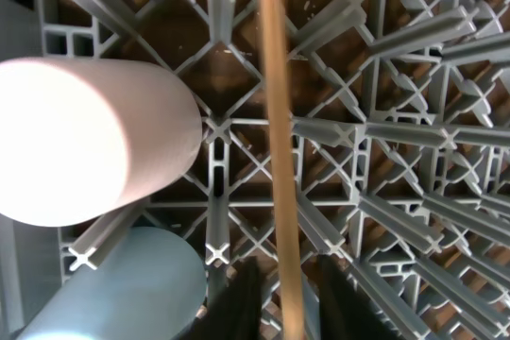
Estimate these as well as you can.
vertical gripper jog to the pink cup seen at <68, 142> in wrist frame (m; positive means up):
0.038
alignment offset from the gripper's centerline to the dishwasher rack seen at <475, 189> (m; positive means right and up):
[0.152, -0.044]
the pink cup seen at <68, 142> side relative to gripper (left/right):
left
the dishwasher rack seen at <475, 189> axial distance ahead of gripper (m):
0.142
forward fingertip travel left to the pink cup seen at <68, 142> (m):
0.021
